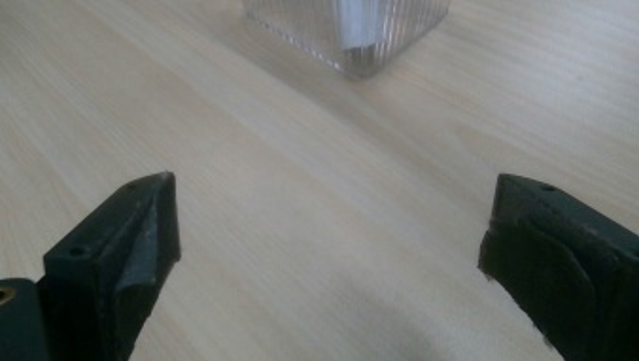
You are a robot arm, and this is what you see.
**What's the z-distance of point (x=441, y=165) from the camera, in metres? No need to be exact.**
About 0.19 metres.

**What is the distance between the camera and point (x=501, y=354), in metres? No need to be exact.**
About 0.15 metres.

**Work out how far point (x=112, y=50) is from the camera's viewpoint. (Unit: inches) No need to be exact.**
10 inches, roughly.

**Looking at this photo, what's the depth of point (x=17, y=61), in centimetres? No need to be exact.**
It's roughly 25 centimetres from the lens.

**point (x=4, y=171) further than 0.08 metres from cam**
yes

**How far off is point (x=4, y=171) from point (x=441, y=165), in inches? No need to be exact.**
~9 inches

